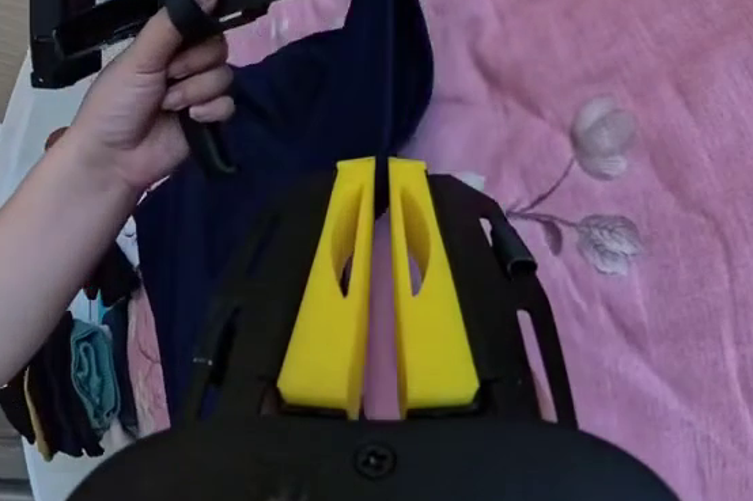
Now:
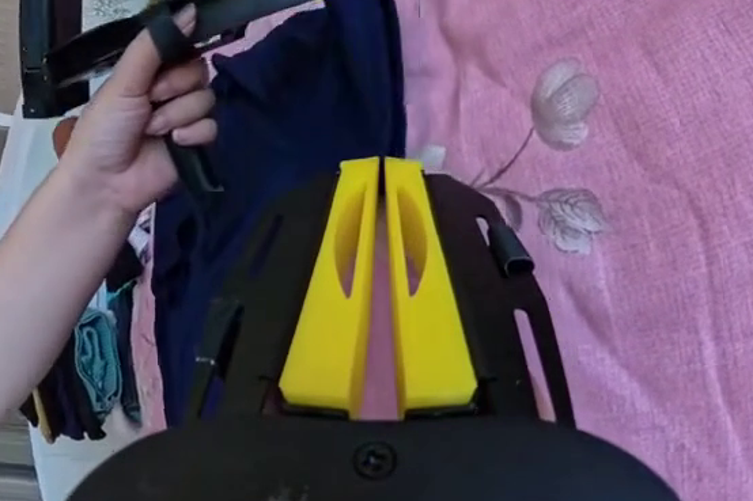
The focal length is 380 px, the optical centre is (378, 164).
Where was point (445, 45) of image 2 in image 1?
[478, 74]
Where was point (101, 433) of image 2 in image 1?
[99, 450]
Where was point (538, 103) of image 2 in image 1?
[578, 136]
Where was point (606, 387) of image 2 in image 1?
[642, 392]
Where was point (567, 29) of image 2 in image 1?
[603, 66]
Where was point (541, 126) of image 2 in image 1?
[581, 157]
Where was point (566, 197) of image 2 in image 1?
[604, 223]
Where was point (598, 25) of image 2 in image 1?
[633, 64]
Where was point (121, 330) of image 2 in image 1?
[118, 344]
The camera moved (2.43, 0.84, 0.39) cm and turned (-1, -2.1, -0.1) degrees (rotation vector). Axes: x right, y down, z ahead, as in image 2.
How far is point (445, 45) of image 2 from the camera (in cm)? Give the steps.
In image 1: (478, 74)
Lens distortion: small
With the camera's turn undone = (478, 74) rotated by (1, 2.1, 0.1) degrees = (494, 66)
Shift in x = 494 − 445 = 49 px
Pixels from centre = 494 − 378 = 116 px
Depth = (focal length × move right − pixels from centre × move ahead) / shift = (380 × 2.43 − 116 × 0.39) / 49 = (923.4 − 45.24) / 49 = 878.16 / 49 = 17.9 cm
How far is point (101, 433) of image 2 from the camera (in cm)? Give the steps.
In image 1: (99, 450)
Lens distortion: too large to triangulate
Estimated depth ≈ 54.3 cm
